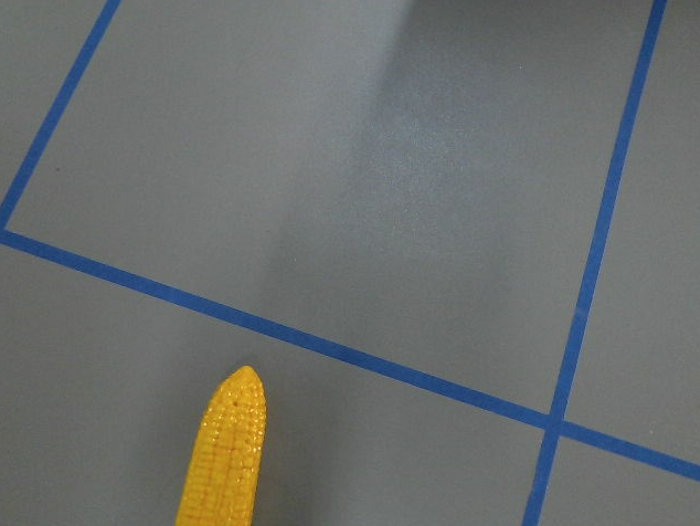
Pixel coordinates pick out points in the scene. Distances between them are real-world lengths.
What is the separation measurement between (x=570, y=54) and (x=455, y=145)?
0.120 meters

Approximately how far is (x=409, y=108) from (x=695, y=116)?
0.220 m

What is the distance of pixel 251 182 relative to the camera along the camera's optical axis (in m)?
0.359

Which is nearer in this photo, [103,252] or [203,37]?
[103,252]

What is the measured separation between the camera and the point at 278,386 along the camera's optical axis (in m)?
0.334

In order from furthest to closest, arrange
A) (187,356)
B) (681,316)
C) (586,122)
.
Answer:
1. (586,122)
2. (681,316)
3. (187,356)

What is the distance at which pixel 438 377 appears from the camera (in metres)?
0.341

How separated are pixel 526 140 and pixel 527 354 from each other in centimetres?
15.5

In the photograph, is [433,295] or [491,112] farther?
[491,112]

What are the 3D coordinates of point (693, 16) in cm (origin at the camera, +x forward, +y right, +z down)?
(40.5, 27.5, -19.8)

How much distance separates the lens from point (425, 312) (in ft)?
1.143

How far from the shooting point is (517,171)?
37.1cm

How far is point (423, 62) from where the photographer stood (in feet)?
1.259

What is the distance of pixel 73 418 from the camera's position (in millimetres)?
323

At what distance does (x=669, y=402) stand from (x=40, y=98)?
0.488 m

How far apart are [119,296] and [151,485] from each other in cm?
12.2

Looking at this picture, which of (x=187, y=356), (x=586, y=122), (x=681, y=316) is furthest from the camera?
(x=586, y=122)

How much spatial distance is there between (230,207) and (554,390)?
0.254m

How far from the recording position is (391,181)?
0.364 meters

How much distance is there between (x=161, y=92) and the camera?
0.368m

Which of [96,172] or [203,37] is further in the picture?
[203,37]

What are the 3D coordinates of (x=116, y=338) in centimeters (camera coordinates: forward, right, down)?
(33.4, -15.3, 5.0)

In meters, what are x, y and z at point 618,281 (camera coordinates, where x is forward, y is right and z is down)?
(0.360, 0.190, 0.013)
